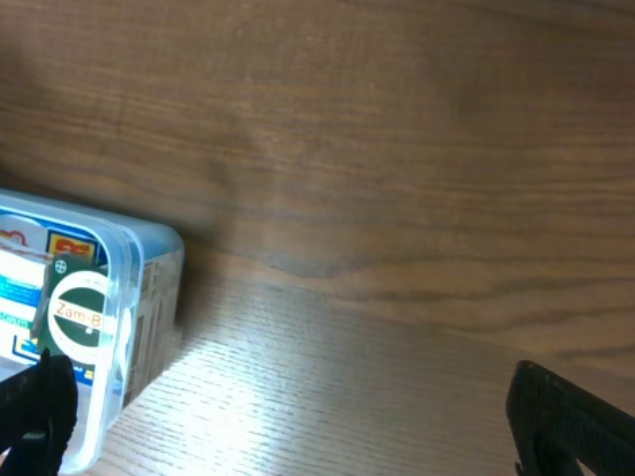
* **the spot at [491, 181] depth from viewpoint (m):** 0.27
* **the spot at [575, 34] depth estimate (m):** 0.26
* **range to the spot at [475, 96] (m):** 0.27
